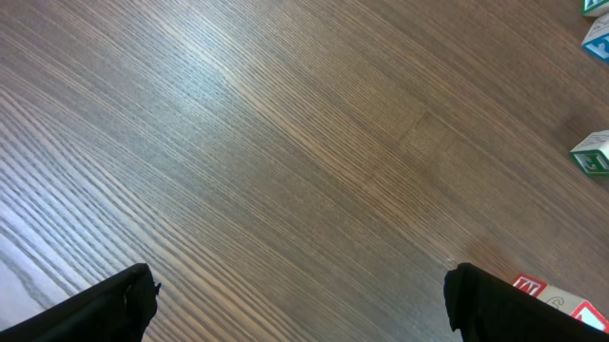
the green-lettered cube located at (591, 152) side-to-side offset from the jaws ... 253 millimetres right
the green-lettered cube located at (591, 152) offset from the gripper tips along pointing direction ... 181 millimetres
